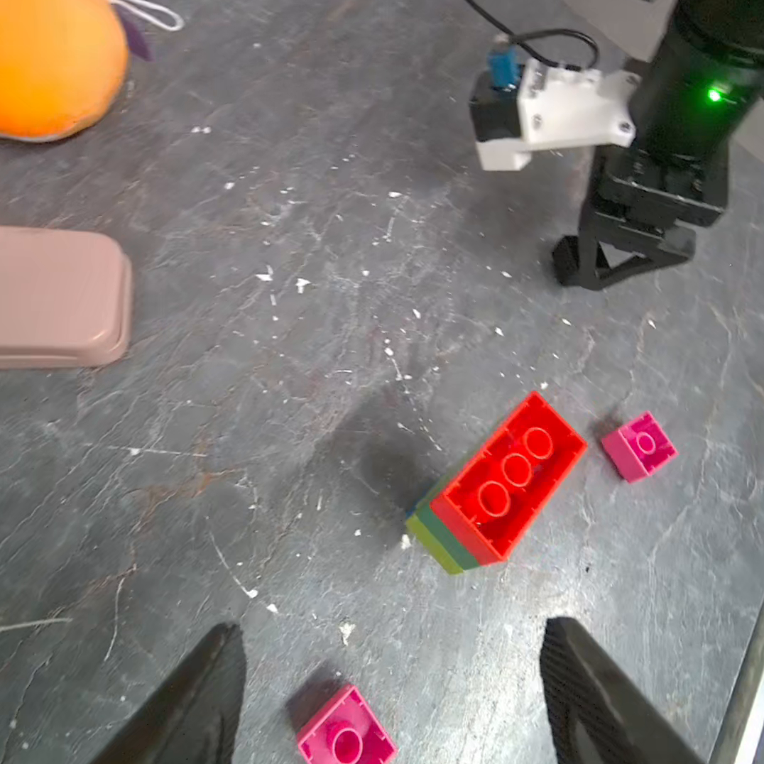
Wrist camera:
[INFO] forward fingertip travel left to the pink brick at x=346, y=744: 6 cm
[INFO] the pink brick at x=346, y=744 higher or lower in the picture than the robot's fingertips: lower
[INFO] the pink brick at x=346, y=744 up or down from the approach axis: down
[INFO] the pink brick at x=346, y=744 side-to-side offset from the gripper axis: left 2 cm
